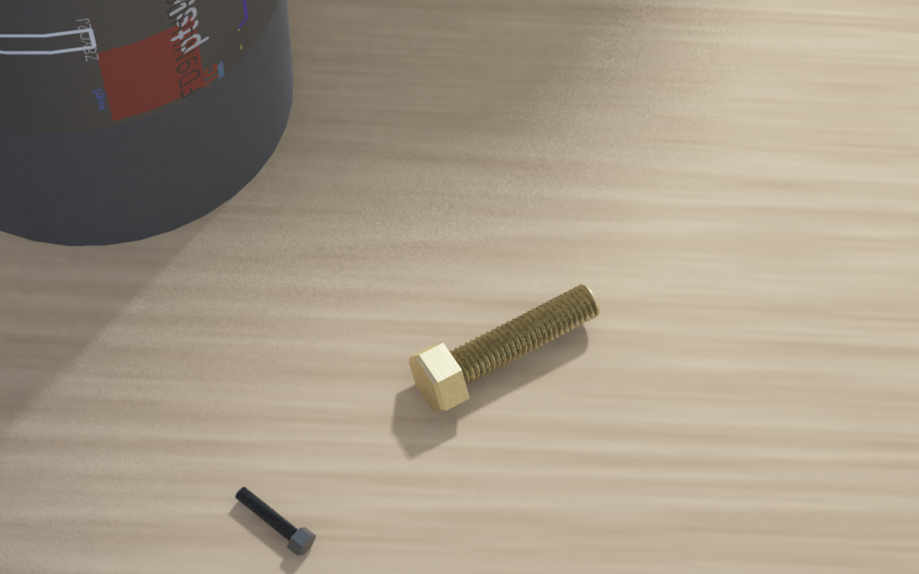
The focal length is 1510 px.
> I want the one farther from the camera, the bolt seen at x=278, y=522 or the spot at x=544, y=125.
the spot at x=544, y=125
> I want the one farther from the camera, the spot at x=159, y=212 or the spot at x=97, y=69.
the spot at x=159, y=212
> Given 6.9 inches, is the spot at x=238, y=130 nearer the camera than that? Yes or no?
no
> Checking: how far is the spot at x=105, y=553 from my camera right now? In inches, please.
11.5 inches
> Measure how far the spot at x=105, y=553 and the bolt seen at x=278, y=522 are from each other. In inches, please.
1.3 inches
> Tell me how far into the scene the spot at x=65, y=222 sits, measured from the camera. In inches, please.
12.6 inches
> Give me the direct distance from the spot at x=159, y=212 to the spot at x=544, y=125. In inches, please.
3.6 inches
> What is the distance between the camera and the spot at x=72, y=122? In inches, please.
11.5 inches
